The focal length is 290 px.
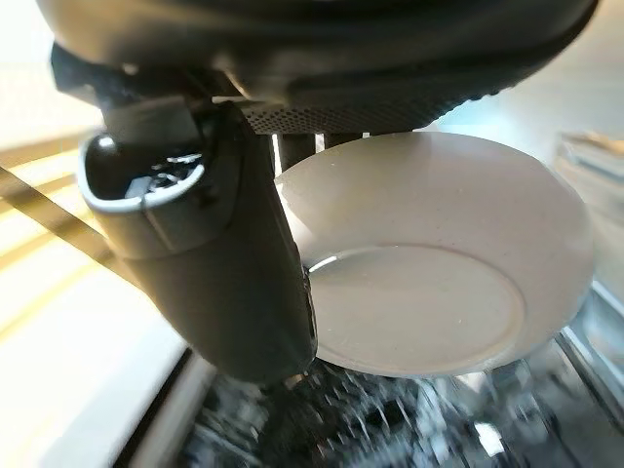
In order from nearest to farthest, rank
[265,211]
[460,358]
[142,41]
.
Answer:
[142,41] < [265,211] < [460,358]

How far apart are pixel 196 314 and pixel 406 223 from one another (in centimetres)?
6.4

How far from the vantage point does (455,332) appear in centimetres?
12.4

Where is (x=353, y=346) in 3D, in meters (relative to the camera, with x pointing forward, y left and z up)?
(0.133, -0.019, -0.046)

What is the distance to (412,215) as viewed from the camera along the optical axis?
9.0 centimetres

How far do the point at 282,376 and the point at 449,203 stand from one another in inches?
2.93

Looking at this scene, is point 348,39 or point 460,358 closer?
point 348,39

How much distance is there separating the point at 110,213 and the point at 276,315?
0.141 feet

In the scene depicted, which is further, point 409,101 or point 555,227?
point 555,227

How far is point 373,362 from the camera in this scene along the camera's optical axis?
14.0cm

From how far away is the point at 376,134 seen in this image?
3.49 inches

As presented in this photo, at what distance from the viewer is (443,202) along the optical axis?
0.293 ft

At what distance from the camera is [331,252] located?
96 mm

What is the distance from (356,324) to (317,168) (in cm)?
6.7

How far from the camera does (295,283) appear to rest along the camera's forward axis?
79mm

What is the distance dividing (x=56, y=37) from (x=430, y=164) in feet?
0.287

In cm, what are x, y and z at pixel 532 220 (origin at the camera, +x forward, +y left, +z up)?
(9.5, -7.1, 0.8)

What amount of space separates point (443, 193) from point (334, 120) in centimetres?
4.0

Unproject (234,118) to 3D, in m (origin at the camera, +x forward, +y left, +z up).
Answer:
(0.053, 0.014, 0.023)

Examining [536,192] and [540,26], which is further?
[536,192]

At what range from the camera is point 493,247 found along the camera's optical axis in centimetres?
9.7

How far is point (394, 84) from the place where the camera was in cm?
5.3

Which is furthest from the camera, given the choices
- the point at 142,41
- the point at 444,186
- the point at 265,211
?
the point at 444,186
